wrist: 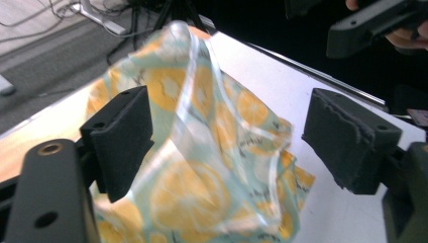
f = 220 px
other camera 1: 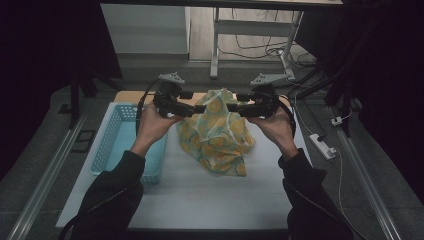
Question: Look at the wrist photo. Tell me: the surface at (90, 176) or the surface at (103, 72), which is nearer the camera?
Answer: surface at (90, 176)

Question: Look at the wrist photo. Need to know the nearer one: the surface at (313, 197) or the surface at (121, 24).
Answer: surface at (313, 197)

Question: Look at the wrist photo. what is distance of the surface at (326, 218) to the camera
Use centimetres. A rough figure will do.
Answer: 31

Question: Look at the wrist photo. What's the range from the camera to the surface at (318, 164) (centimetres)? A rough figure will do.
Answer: 36

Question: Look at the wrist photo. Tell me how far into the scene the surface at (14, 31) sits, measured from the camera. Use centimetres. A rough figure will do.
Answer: 142

